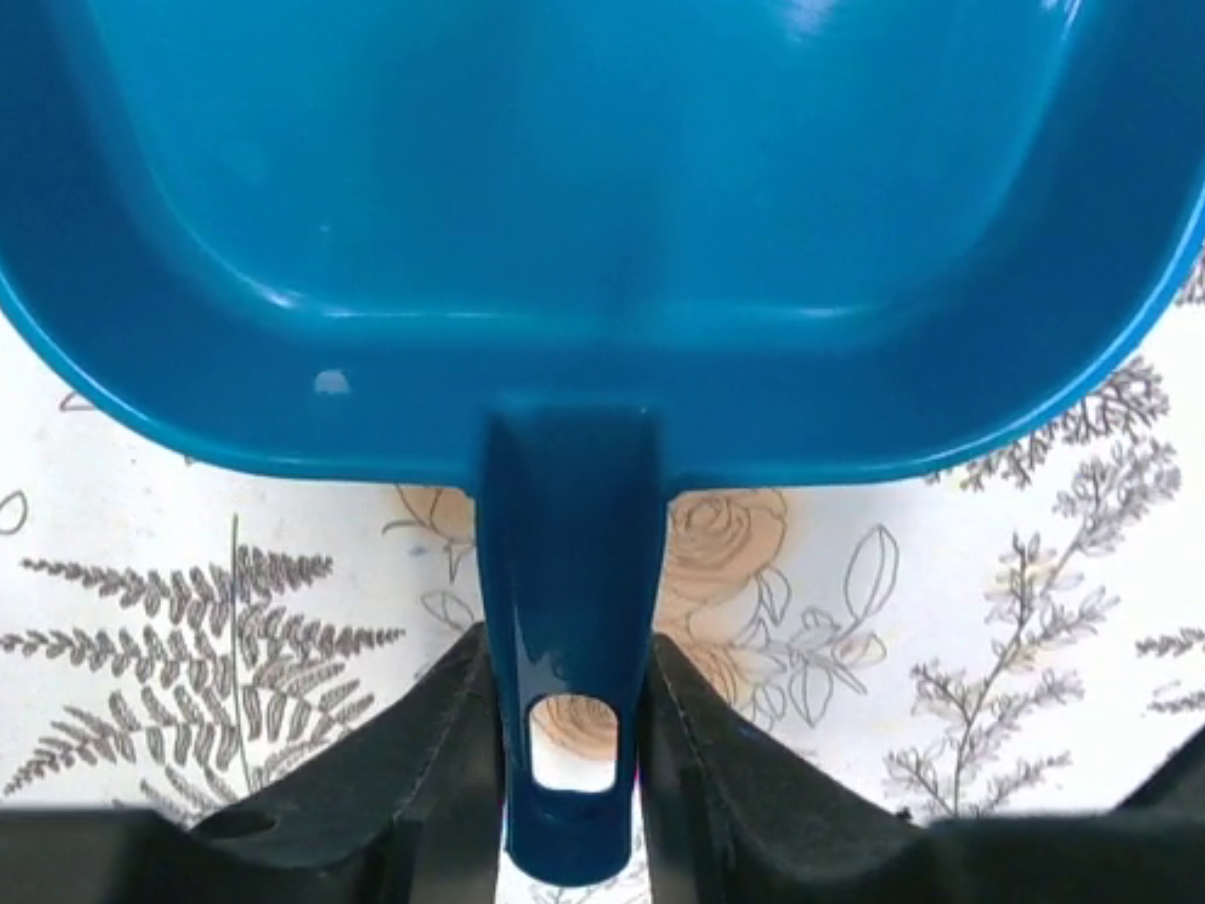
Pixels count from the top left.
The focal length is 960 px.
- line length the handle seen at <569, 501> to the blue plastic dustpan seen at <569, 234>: 3 cm
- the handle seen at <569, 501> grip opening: 2 cm
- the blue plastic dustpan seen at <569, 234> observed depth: 11 cm
